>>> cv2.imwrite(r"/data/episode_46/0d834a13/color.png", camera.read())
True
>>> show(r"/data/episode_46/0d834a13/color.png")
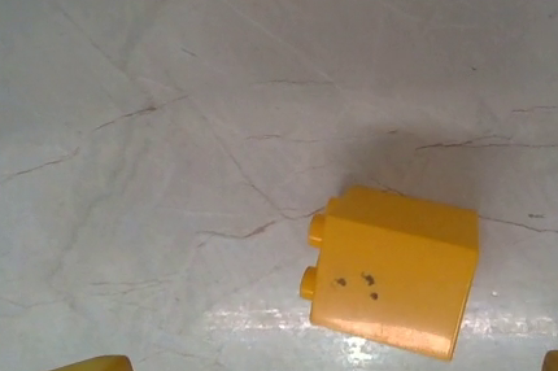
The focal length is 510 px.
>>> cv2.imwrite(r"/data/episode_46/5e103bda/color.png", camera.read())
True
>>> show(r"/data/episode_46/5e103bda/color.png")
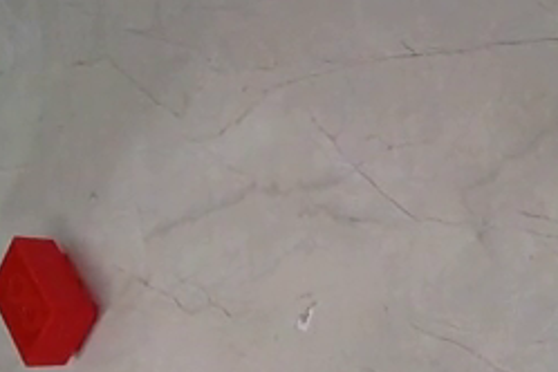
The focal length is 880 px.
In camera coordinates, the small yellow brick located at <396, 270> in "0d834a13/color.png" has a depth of 127 millimetres.
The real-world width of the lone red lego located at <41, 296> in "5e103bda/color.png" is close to 38 millimetres.
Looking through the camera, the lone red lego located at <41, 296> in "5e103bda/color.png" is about 360 millimetres away.
